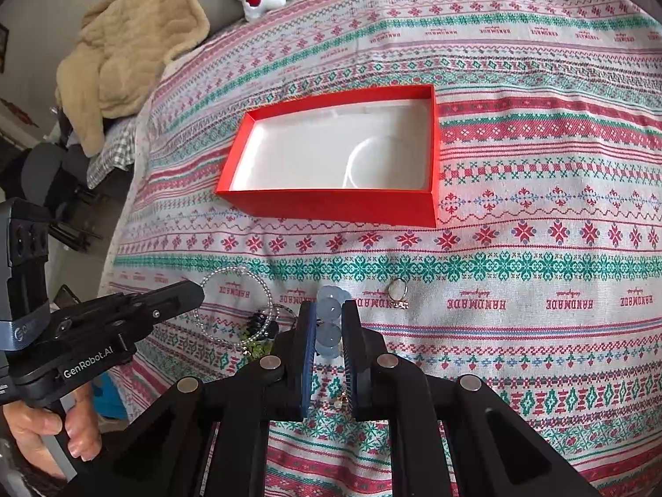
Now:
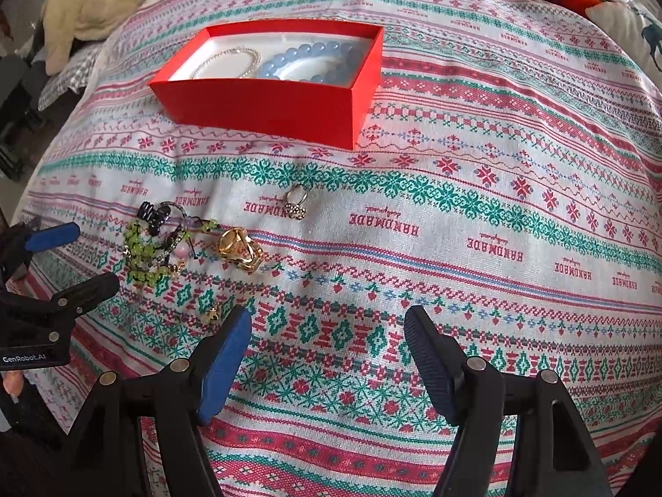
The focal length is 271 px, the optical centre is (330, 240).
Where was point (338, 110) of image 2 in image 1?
[420, 206]
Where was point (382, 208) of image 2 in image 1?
[474, 290]
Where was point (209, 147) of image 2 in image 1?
[298, 245]
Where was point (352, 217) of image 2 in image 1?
[449, 302]
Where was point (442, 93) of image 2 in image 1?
[502, 136]
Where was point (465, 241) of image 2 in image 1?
[544, 304]
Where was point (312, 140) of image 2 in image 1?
[397, 223]
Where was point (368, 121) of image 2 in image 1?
[443, 189]
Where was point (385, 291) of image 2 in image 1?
[482, 360]
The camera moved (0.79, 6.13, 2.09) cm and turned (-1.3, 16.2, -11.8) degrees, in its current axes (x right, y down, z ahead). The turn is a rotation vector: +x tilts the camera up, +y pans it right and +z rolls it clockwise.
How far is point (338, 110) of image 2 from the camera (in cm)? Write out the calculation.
Same point in image 1: (420, 206)
Lens distortion: too large to triangulate
Estimated depth ≈ 15.2 cm
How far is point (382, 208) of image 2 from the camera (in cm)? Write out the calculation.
Same point in image 1: (474, 290)
Lens distortion: too large to triangulate
Estimated depth ≈ 15.6 cm
